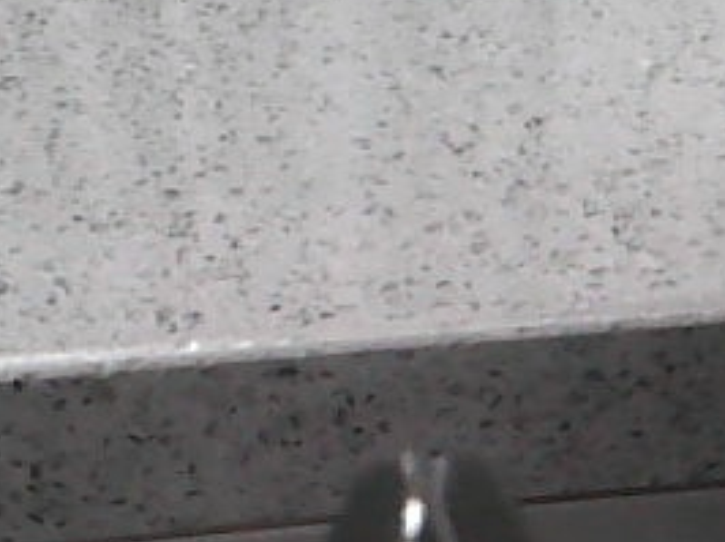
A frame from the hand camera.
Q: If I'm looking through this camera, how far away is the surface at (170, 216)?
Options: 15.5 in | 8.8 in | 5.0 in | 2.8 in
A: 8.8 in
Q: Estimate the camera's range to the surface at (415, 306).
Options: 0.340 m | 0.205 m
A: 0.205 m
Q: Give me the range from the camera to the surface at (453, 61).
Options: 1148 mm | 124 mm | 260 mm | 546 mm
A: 260 mm
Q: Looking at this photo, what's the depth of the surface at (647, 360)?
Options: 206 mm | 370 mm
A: 206 mm
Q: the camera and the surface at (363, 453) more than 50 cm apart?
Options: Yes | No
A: No
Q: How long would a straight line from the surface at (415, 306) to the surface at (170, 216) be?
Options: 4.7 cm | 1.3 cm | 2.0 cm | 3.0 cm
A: 4.7 cm
